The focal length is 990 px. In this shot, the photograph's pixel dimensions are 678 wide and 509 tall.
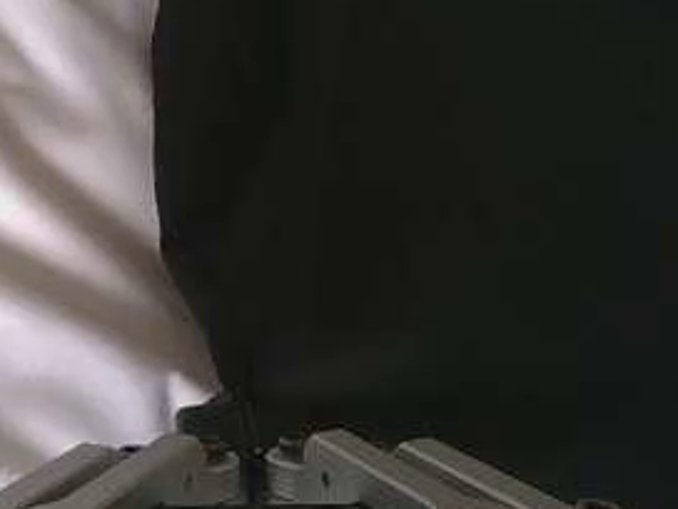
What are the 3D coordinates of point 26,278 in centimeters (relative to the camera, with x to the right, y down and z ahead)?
(-8.0, 0.6, 24.5)

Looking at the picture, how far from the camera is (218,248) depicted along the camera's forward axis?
279 mm

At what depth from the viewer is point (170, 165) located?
0.917ft

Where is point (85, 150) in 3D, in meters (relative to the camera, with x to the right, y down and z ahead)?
(-0.074, -0.030, 0.280)

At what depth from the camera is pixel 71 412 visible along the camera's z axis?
232 mm

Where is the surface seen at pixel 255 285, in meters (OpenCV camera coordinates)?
(-0.024, 0.009, 0.281)

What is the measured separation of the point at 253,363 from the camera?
0.870ft

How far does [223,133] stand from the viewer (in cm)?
31.1

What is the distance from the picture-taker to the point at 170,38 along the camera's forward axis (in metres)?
0.312

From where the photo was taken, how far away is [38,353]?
0.235 metres

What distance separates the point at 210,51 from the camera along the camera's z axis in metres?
0.325

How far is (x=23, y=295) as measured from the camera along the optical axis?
24.2 cm
